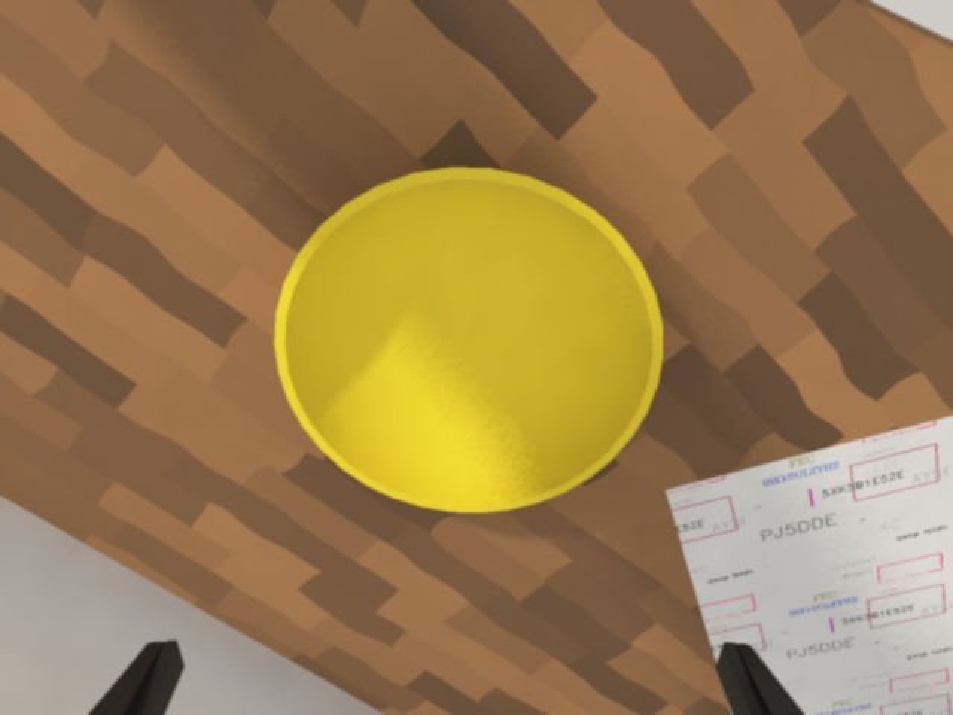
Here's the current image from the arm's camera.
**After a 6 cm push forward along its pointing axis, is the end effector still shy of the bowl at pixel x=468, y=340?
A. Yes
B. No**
A

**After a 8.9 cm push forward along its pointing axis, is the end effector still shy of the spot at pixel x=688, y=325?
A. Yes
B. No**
A

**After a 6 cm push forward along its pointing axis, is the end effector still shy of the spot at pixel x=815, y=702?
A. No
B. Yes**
B

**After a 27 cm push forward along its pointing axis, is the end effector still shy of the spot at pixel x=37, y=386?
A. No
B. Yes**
A

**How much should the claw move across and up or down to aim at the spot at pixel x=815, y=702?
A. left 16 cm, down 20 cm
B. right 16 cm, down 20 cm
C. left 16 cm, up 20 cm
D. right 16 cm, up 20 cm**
B

